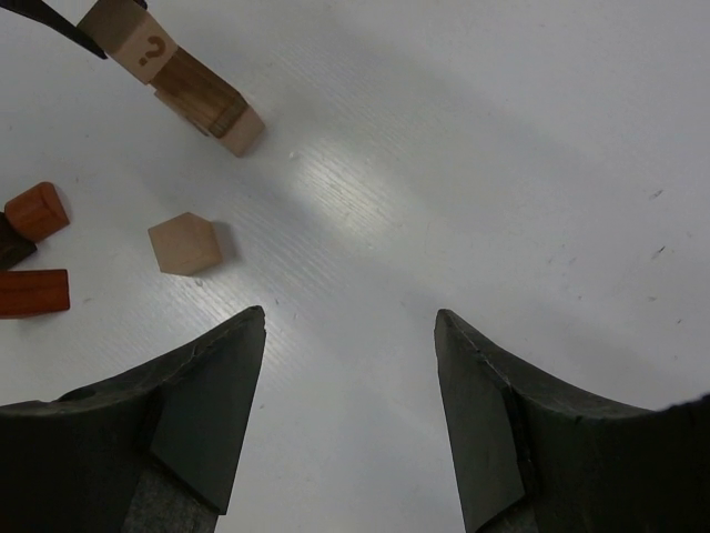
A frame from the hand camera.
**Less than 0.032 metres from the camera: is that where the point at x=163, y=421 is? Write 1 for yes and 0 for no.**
0

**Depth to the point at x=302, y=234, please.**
0.292 metres

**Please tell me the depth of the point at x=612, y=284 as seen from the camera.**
0.267 metres

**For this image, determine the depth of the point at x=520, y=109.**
0.286 metres

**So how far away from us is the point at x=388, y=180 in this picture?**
0.290 metres

